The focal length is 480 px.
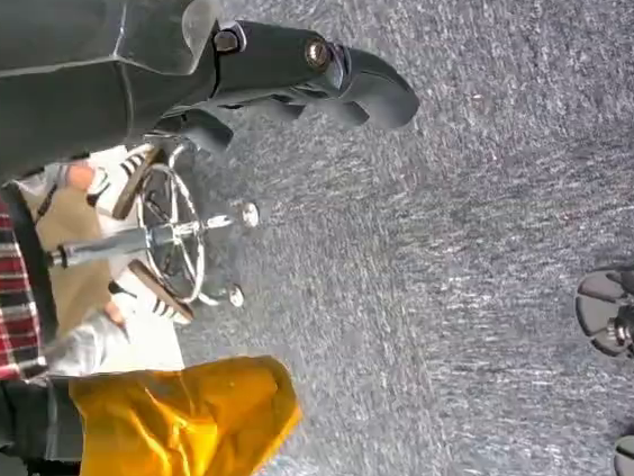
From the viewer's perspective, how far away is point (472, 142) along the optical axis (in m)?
0.631

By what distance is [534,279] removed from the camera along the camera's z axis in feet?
2.014

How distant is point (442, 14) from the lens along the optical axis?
625 mm

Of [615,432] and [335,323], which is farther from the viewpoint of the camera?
[335,323]

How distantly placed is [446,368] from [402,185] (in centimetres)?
28.4

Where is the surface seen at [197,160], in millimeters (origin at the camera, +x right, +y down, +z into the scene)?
(-275, -178, 1088)

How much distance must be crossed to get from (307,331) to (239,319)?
219 millimetres

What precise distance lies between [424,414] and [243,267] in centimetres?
47.9

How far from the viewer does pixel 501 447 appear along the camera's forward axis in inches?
27.52

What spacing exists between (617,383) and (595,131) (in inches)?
11.45

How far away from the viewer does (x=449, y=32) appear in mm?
623

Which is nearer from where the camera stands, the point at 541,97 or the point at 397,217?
the point at 541,97

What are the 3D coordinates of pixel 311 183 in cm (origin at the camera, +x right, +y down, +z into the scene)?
(-1.0, -9.5, 85.2)

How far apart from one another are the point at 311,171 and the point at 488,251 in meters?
0.335

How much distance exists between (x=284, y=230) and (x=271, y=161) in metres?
0.133

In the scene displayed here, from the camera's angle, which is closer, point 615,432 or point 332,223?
point 615,432

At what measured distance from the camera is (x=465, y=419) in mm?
731

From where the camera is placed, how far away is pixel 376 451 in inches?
34.55

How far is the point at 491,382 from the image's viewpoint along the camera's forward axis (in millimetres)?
688

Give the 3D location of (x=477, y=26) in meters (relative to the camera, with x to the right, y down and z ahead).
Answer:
(0.194, -0.258, 0.597)

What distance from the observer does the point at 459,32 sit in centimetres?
61.3
